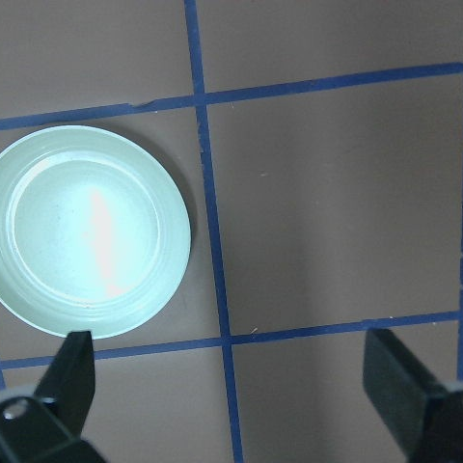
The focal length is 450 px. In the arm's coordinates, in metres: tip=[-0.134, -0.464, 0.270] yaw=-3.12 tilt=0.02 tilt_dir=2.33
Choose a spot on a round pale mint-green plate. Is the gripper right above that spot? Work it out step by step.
Round pale mint-green plate: at (80, 231)
Going straight down, the gripper lands at: (210, 207)
Gap right in the picture ≈ -0.122 m
Gap up in the picture ≈ -0.019 m
Picture right, in the arm's axes = (cos(yaw), sin(yaw)) = (cos(-3.12), sin(-3.12)) = (-1.000, -0.022)
Picture up, in the arm's axes = (-sin(yaw), cos(yaw)) = (0.022, -1.000)
Move = gap right * picture right + gap up * picture up = -0.122 * (-1.000, -0.022) + (-0.019) * (0.022, -1.000) = (0.122, 0.022) m
Target = tip + move = (-0.134, -0.464) + (0.122, 0.022) = (-0.012, -0.442) m
Length of the move = sqrt(0.122^2 + 0.022^2) = 0.124 m
Lined up (within 0.02 m)? 0.124 >= 0.02, so no
